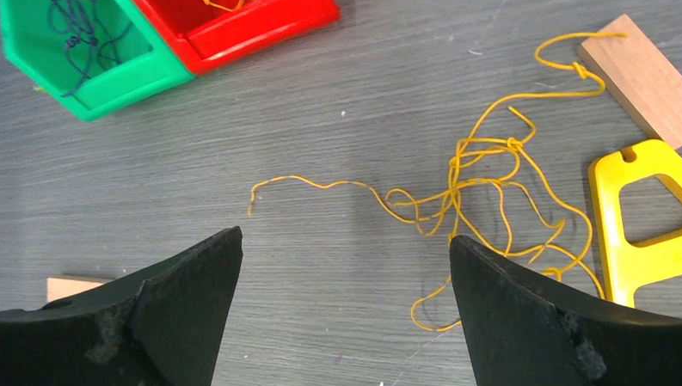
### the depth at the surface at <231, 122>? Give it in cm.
30.2 centimetres.

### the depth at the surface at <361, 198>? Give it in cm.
26.2 centimetres.

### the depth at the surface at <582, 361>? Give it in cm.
6.3 centimetres.

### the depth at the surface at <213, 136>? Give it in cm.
30.9 centimetres.

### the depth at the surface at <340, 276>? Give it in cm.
26.7 centimetres.

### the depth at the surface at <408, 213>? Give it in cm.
25.0 centimetres.

